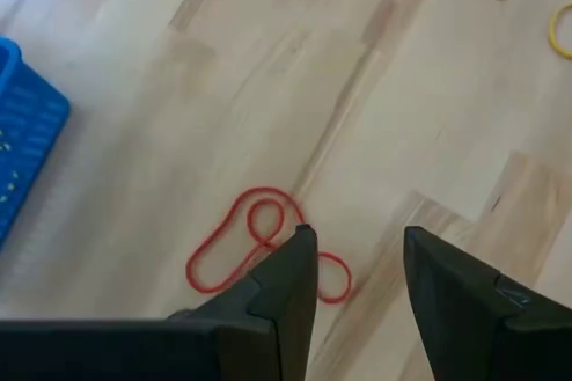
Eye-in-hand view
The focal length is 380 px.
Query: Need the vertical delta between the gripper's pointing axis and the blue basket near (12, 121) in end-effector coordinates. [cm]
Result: It's 1.8 centimetres up.
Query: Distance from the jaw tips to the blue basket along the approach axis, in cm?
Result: Estimated 8.5 centimetres.
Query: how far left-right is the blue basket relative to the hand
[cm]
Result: 16.7 centimetres to the left, more or less.
